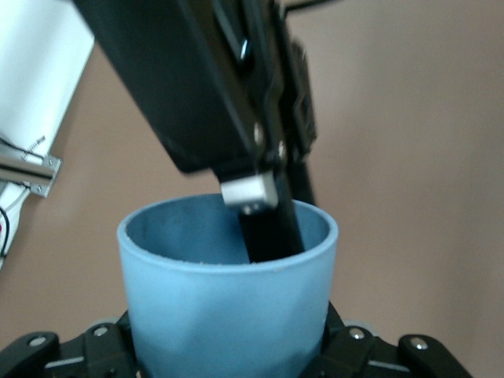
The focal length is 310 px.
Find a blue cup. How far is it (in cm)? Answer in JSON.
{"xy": [213, 314], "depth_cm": 8.7}
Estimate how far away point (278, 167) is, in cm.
11.4
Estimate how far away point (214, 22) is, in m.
0.090
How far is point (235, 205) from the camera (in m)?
0.115
